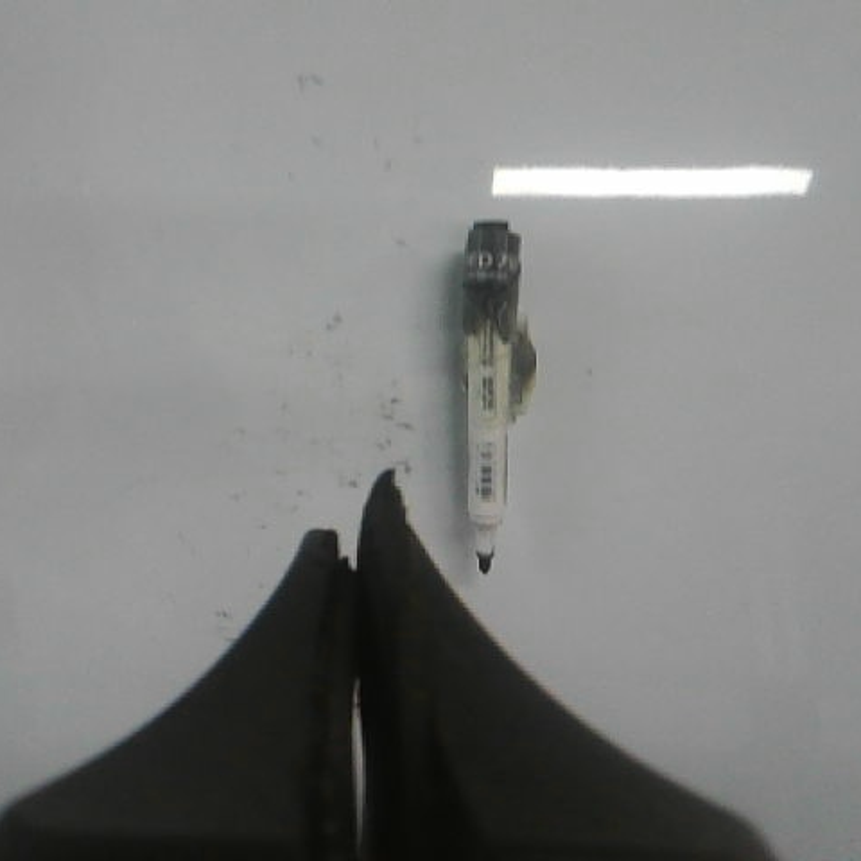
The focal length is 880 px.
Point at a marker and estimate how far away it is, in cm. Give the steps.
Location: (499, 354)
Endpoints: (495, 221), (504, 510)
Apparent size = sqrt((504 - 495)^2 + (510 - 221)^2) = 289 px
Actual size: about 10.9 cm
Distance from the camera = focal length * actual size / apparent size = 880 * 10.9 / 289 = 33.2 cm
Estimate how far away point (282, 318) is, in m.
0.344
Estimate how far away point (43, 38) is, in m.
0.329
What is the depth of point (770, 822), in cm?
37.4
